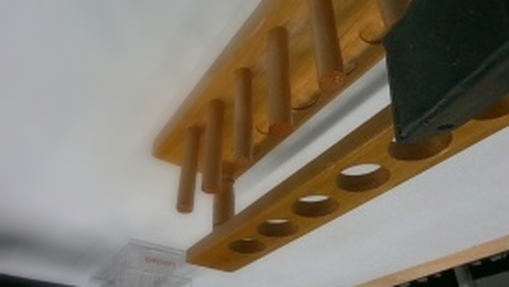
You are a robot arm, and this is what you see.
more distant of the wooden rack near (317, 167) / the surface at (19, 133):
The surface at (19, 133).
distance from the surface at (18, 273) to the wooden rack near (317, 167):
52.1 centimetres.
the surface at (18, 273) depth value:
52.5 centimetres.
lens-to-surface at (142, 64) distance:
23.2 centimetres.
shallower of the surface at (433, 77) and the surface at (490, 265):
The surface at (433, 77).
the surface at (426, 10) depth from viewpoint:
7.5 centimetres.
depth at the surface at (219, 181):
20.6 centimetres.
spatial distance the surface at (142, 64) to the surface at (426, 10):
18.5 centimetres.
